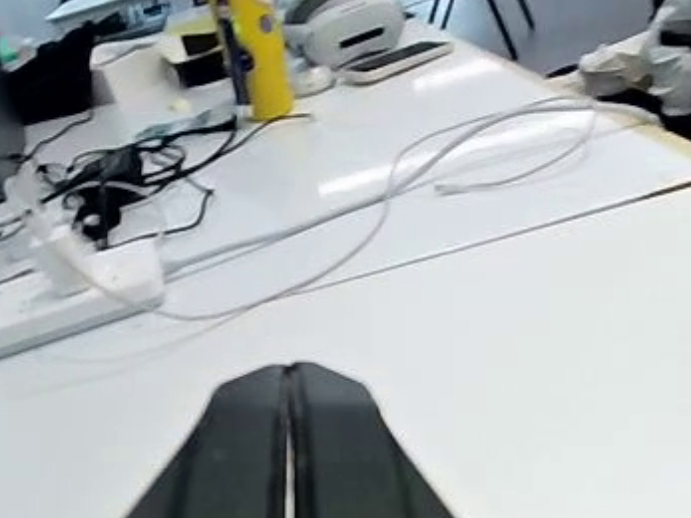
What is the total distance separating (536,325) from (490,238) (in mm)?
113

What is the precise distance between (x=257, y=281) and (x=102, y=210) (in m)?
0.271

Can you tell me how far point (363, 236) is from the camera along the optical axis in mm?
516

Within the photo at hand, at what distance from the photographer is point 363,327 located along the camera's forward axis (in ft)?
1.324

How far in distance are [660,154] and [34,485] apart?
0.518m

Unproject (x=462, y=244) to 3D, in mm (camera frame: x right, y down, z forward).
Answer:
(86, -9, 472)

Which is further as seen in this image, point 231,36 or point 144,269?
point 231,36

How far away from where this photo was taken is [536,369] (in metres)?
0.338

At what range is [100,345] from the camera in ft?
1.474

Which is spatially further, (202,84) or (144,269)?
(202,84)

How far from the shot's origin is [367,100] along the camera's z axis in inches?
32.72

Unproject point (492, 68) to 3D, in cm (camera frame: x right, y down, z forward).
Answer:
(17.6, -22.7, 82.2)

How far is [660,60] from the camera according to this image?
1.203 meters

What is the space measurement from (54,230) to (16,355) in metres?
0.107

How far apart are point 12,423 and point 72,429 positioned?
53 millimetres

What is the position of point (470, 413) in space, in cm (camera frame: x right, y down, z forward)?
(6.6, 8.1, 31.7)

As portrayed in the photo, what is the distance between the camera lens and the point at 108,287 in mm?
478

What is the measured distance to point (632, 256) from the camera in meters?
0.414

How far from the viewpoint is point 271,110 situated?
0.855 metres

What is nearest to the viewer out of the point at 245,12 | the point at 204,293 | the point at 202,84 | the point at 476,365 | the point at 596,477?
the point at 596,477

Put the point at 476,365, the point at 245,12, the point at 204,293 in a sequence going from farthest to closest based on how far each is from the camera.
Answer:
the point at 245,12 > the point at 204,293 > the point at 476,365

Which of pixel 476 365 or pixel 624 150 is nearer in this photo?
pixel 476 365
